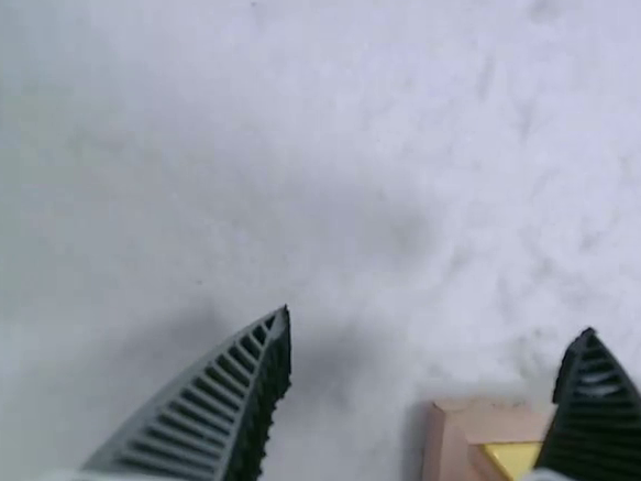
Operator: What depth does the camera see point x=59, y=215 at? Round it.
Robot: 5 inches
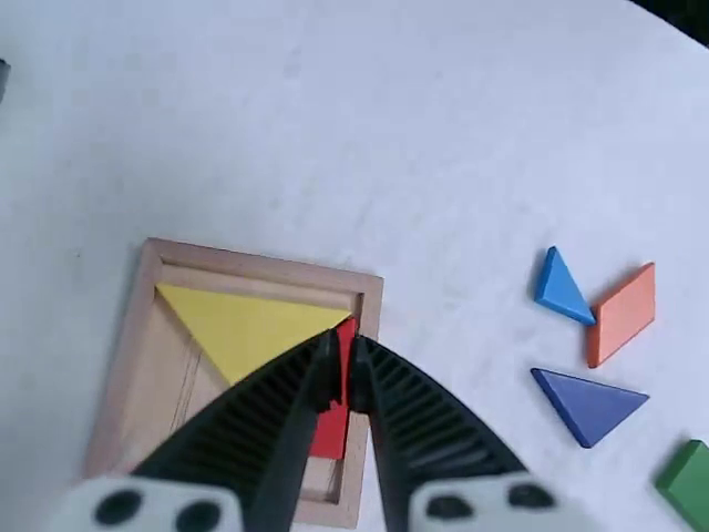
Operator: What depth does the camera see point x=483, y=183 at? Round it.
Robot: 13 inches
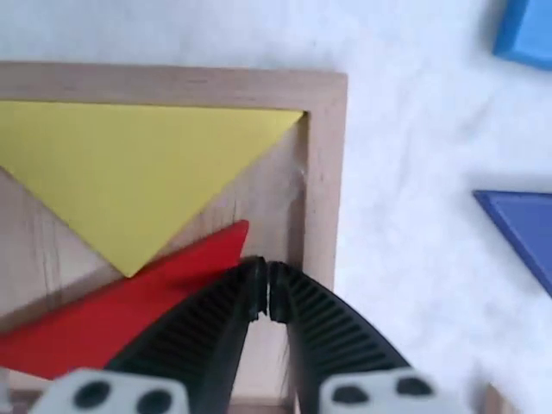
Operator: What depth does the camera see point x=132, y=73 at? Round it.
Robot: 5 inches
